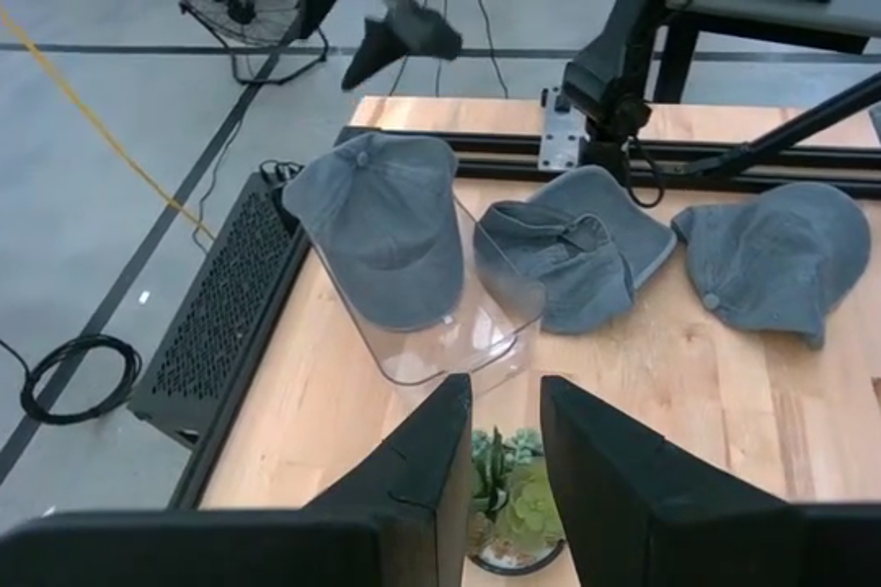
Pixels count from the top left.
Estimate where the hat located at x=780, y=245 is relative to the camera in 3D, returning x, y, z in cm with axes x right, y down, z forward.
(35.6, -5.9, 56.4)

